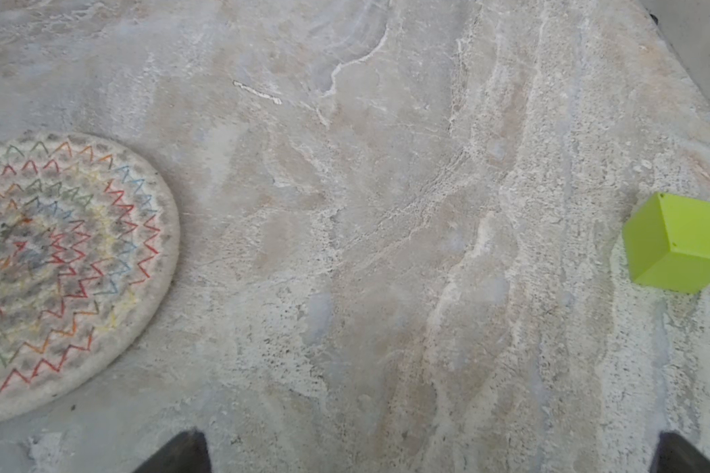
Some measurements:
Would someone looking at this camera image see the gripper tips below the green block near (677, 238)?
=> yes
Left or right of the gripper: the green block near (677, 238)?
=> right
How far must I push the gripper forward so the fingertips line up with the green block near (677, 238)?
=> 100 millimetres
